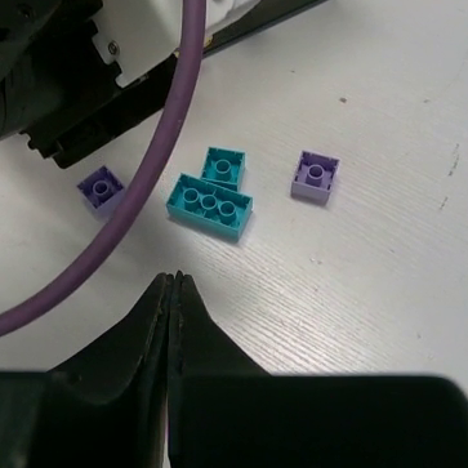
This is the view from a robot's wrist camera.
(1) How far does the light-teal lego at pixel x=214, y=209 extend at its longest? Roughly is fine. Reply in plain English.
Solution: Approximately 3 inches.
(2) Give me the width of the darker purple lego at pixel x=317, y=170, please. Roughly is fine. Reply in plain English.
Solution: Around 1 inch, I'd say.
(3) Does the light-teal lego at pixel x=214, y=209 stretch wider than 3 inches?
Solution: nope
(4) What's the depth of the darker purple lego at pixel x=317, y=170 in this frame? Roughly is fine. Reply in plain English.
Solution: Roughly 16 inches from the viewpoint.
